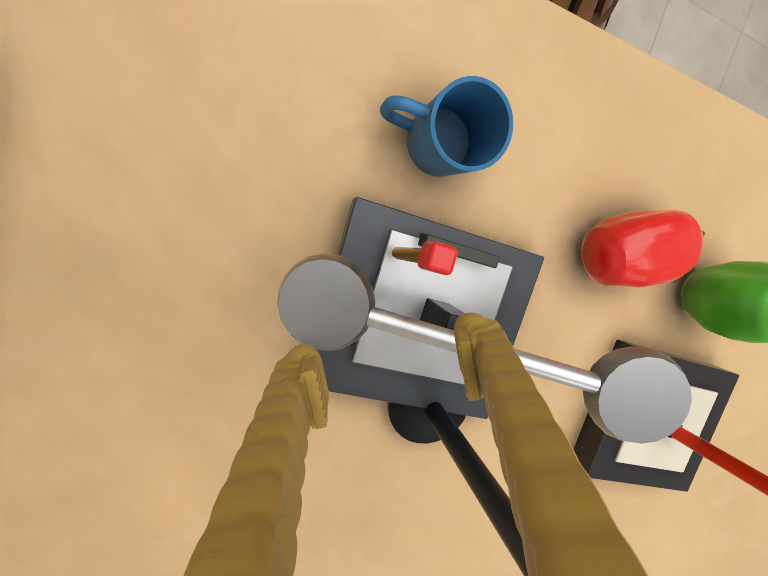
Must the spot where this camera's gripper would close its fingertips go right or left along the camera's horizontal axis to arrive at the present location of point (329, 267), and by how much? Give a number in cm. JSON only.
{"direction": "left", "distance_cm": 4.4}

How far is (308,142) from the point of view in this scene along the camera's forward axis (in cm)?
36.2

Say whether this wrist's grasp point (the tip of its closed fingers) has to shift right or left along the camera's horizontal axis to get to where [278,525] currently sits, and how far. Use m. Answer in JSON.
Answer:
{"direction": "left", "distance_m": 0.033}

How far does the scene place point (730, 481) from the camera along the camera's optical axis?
59.4 centimetres

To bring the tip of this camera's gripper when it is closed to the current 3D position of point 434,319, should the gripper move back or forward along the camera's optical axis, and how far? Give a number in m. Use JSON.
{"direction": "forward", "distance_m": 0.121}

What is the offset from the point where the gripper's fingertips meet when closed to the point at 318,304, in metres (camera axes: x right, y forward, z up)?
(-0.053, 0.049, 0.033)

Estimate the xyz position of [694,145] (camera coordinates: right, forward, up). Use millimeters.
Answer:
(379, 456, 174)

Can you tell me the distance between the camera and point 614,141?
0.431m

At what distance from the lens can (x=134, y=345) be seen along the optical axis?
364mm

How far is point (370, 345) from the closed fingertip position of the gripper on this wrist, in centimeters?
15.2

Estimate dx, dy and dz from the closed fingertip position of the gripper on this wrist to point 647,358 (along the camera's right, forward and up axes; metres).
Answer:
(0.190, 0.045, -0.006)

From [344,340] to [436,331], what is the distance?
0.069m

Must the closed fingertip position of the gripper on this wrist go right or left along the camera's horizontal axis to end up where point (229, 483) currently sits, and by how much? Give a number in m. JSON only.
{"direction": "left", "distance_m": 0.050}

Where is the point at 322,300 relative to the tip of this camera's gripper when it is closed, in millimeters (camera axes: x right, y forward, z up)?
(-50, 48, 36)

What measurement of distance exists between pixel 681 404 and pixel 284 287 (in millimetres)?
308

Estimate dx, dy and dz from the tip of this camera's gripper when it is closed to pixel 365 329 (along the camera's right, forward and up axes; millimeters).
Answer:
(-18, 56, 14)

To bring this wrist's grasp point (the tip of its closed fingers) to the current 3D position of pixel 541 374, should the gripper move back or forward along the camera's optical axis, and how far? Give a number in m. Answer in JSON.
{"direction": "forward", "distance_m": 0.052}

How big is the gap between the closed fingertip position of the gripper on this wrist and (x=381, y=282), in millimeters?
149

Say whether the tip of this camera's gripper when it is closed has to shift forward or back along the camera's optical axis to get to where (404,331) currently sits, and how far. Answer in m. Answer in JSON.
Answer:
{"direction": "forward", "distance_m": 0.051}
